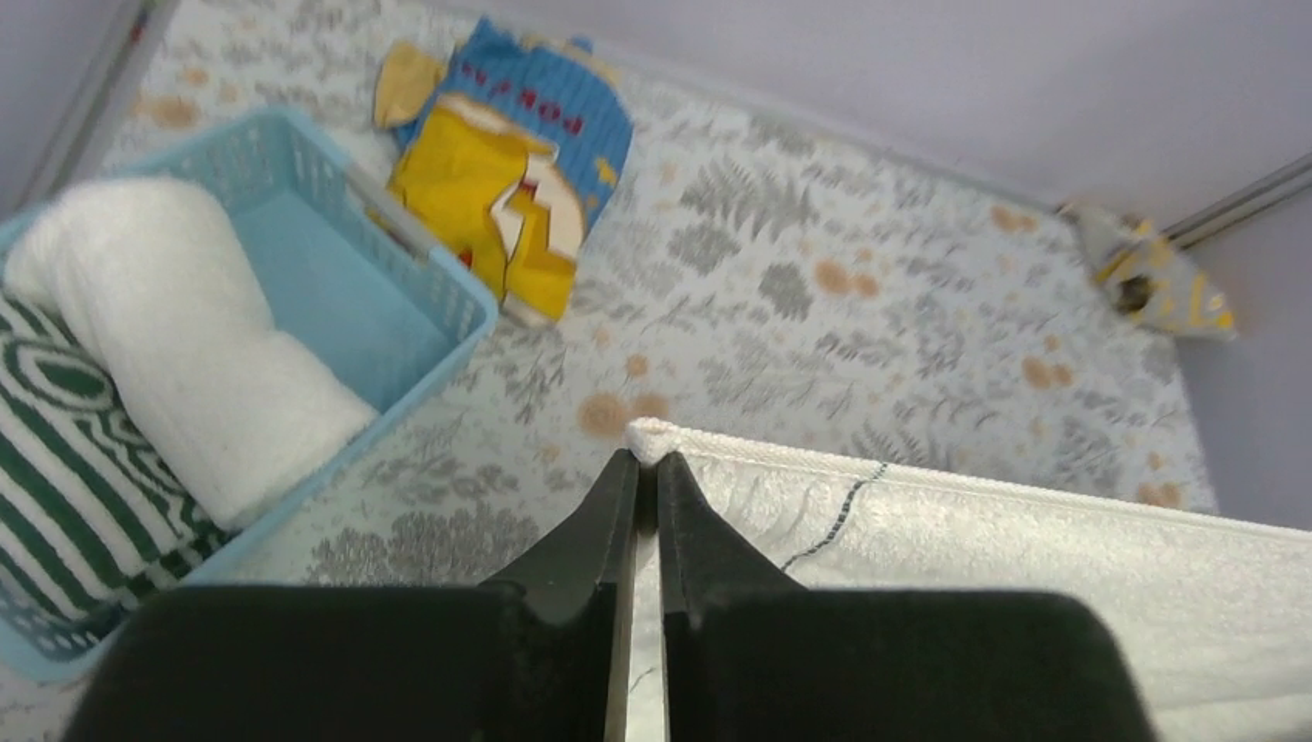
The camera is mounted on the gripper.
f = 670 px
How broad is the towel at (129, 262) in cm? About 9.4 centimeters, judging by the image.
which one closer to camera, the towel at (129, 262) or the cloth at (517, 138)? Going with the towel.
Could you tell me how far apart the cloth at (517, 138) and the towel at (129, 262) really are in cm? They're about 27.6 centimeters apart.
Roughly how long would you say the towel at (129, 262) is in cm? Roughly 19.8 centimeters.
